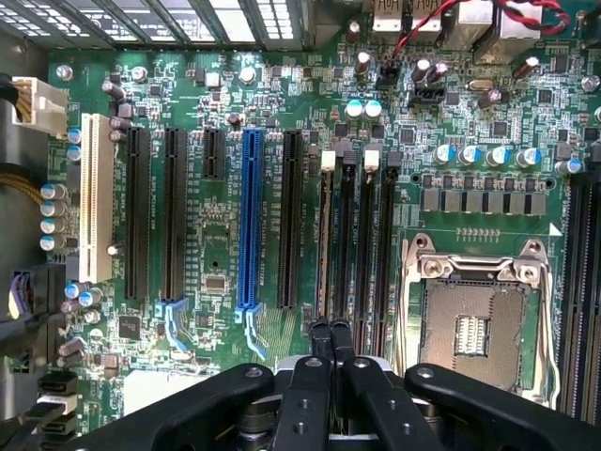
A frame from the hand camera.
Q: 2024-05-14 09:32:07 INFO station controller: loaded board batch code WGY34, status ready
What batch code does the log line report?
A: WGY34
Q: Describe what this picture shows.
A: The picture shows a black robotic gripper in front of a green computer motherboard with several slots and a metal-framed processor socket.
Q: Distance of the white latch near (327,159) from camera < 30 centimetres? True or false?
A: true
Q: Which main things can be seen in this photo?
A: A green motherboard with expansion slots, memory slots, a CPU socket, capacitors, and a black gripper are in view.
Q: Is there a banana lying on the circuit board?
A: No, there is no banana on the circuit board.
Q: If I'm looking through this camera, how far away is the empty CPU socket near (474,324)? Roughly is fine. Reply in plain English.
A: I'd say 19 centimetres.
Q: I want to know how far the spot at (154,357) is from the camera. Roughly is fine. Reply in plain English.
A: About 20 centimetres from the camera.
